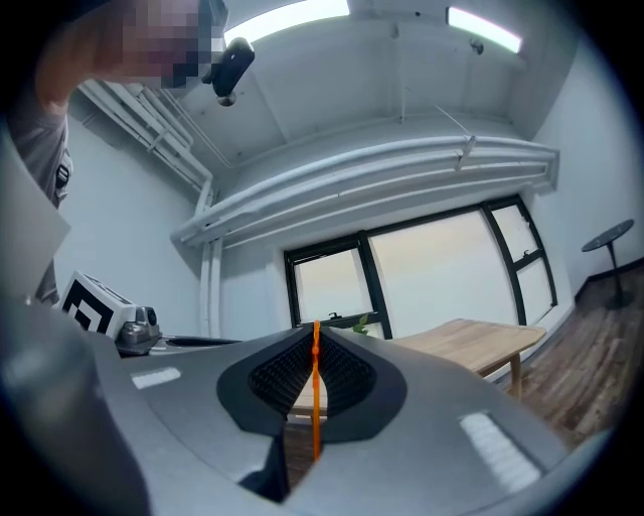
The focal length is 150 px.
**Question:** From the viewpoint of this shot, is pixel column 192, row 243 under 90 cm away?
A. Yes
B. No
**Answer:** B

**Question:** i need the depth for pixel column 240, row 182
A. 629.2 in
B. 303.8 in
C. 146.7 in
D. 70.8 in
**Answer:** D

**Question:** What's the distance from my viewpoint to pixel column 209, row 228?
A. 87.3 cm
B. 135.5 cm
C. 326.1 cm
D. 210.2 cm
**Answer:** B

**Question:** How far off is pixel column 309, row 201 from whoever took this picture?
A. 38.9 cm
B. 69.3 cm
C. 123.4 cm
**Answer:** C

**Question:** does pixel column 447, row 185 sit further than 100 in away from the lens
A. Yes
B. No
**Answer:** B

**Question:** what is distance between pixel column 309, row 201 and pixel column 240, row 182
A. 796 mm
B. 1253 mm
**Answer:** B

